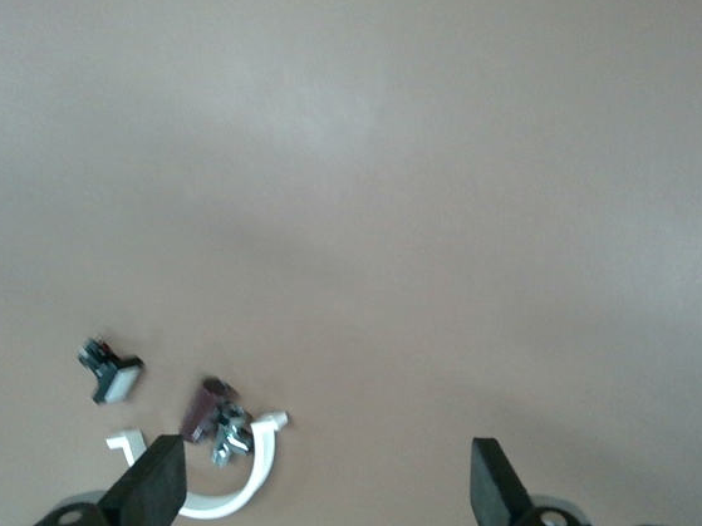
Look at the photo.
From the camera's viewpoint, is the spot at pixel <269, 72> closer in than the spot at pixel <479, 471>?
a: Yes
b: No
b: No
From the camera's viewpoint, is the spot at pixel <237, 289> closer in than the spot at pixel <614, 343>?
a: No
b: Yes
a: No
From the camera's viewpoint, is the spot at pixel <151, 296> closer in than the spot at pixel <638, 501>?
a: No
b: Yes
a: No
Need depth of the spot at pixel <405, 196> from the camera.
a: 10.6cm
b: 21.0cm
c: 41.7cm
c: 41.7cm
How far off is the spot at pixel <405, 196> from the spot at pixel <269, 72>?
a: 16.6cm
b: 2.6cm
c: 9.0cm
d: 4.8cm
a: 16.6cm
Measure how far the spot at pixel <237, 289> and the spot at pixel <614, 343> are from each other.
a: 109.1cm
b: 18.4cm
c: 60.3cm
d: 33.3cm
d: 33.3cm
